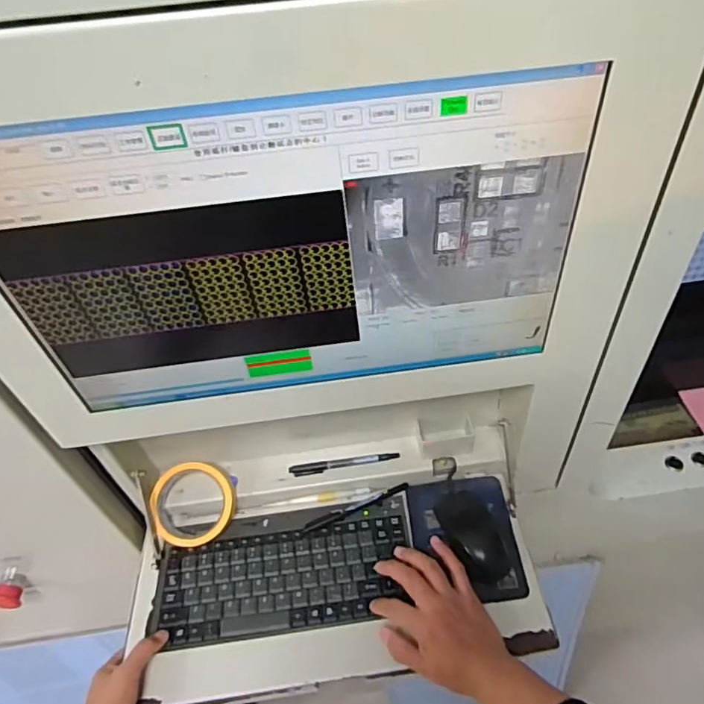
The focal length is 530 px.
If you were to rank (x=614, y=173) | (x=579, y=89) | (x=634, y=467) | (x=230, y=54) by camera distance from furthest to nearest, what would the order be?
(x=634, y=467) > (x=614, y=173) > (x=579, y=89) > (x=230, y=54)

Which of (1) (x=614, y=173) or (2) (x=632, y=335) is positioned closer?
(1) (x=614, y=173)

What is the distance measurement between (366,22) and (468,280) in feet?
0.659

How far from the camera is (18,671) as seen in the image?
0.930m

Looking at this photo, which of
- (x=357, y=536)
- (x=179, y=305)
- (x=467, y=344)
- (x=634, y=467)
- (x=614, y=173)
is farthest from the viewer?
(x=634, y=467)

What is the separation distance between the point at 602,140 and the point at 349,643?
528mm

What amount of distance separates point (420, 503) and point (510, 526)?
0.363 feet

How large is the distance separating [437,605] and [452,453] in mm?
190

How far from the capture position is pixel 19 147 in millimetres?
311

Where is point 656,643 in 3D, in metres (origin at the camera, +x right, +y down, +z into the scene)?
(0.875, 0.831, 1.511)

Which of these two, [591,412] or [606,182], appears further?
[591,412]

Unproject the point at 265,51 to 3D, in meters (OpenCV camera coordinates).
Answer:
(-0.045, -0.158, 0.277)

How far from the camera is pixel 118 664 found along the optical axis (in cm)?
55.8

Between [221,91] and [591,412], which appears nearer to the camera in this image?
[221,91]

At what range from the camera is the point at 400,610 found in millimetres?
563

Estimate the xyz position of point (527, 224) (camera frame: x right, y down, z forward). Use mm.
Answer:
(130, -94, 381)

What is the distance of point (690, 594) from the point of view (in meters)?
1.459

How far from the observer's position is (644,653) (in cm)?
152.8

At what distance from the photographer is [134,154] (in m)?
0.321

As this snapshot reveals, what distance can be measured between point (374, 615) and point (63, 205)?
492 mm

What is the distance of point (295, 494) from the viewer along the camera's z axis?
680mm

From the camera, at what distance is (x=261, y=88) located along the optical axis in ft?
0.955

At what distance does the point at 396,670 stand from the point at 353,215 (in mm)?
456
